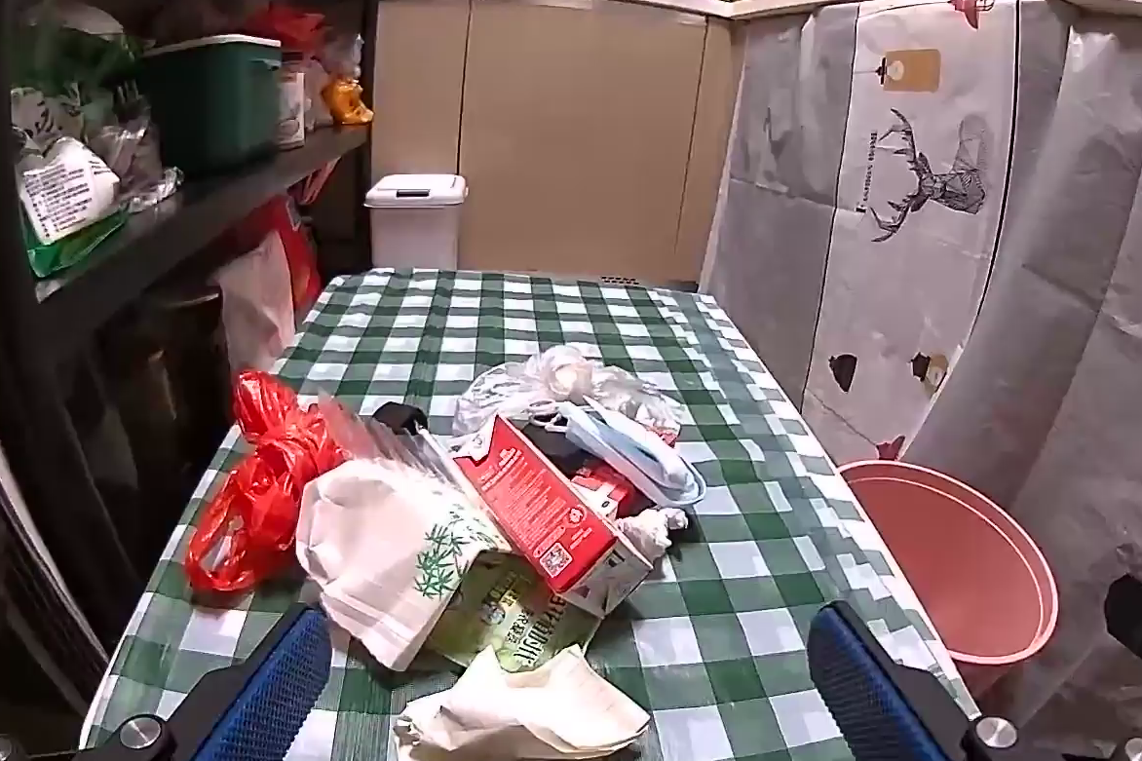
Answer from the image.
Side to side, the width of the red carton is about four centimetres.
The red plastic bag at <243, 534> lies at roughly twenty-eight centimetres from the camera.
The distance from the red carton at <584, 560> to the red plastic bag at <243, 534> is eighteen centimetres.
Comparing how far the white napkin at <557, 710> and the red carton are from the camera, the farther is the red carton.
